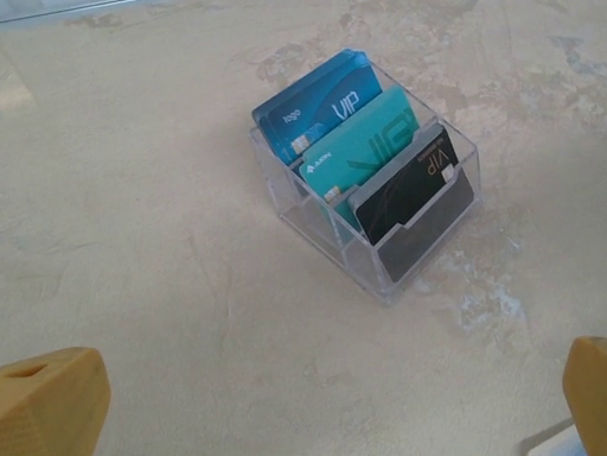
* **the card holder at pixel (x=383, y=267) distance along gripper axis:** 14.6cm
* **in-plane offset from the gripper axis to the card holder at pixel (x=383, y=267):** 3.0cm right; 8.0cm down
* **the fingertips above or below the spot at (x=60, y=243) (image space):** below
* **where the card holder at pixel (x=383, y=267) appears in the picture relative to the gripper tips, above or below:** above
